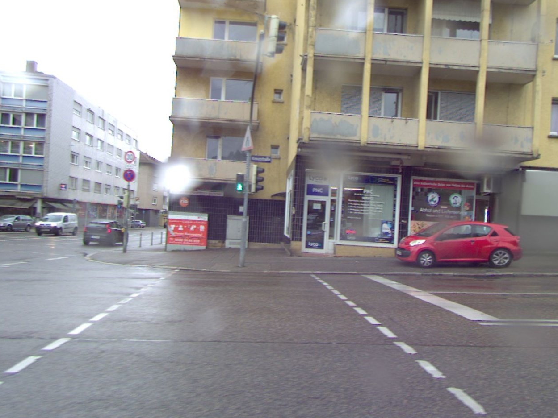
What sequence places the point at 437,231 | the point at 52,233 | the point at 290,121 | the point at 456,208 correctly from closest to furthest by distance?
1. the point at 437,231
2. the point at 456,208
3. the point at 290,121
4. the point at 52,233

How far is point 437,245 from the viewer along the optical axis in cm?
1442

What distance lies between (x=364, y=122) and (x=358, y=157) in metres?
1.46

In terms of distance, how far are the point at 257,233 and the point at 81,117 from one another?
3936cm

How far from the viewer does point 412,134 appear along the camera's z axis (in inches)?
631

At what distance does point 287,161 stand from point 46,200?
1386 inches

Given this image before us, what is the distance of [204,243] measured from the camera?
22500mm

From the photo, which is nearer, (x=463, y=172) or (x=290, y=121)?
(x=463, y=172)

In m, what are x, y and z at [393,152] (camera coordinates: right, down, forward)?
(4.36, -2.09, 17.11)

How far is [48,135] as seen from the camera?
4454cm

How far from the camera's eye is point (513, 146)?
16.2m

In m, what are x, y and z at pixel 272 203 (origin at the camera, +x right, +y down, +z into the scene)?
(-0.37, -0.29, 23.10)

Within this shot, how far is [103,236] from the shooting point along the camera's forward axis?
25.6 m

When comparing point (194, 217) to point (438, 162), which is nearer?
point (438, 162)

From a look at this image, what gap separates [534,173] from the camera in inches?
704

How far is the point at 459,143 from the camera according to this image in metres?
16.2

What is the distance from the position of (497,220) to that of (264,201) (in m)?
10.8

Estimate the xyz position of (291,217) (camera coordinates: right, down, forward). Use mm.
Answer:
(487, 324, 17205)

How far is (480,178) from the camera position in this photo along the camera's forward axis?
17.4 m

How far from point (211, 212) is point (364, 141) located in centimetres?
991

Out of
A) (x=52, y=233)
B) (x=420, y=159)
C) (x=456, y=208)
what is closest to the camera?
(x=420, y=159)

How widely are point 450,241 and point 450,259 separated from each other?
637 millimetres

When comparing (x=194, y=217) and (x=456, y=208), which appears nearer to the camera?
(x=456, y=208)
